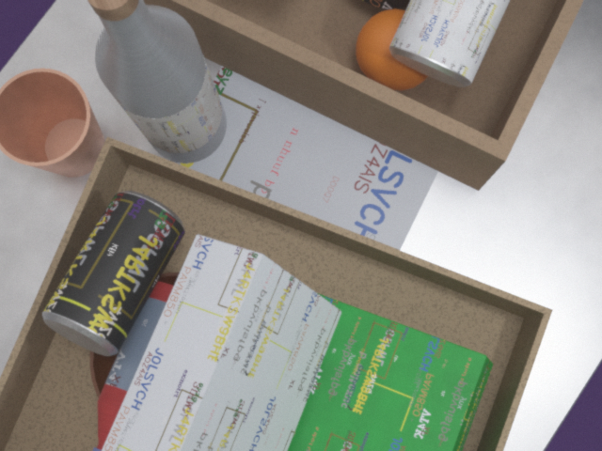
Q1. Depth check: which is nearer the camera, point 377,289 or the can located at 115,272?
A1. can located at 115,272

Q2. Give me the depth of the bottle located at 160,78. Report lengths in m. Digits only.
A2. 0.61

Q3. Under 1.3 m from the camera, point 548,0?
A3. yes

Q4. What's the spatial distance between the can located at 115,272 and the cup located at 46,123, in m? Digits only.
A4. 0.21

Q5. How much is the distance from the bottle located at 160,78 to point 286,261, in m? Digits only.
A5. 0.24

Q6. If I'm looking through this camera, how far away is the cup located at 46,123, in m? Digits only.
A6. 0.80

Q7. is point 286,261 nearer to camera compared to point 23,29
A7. yes

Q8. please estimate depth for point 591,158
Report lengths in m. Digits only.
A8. 0.80

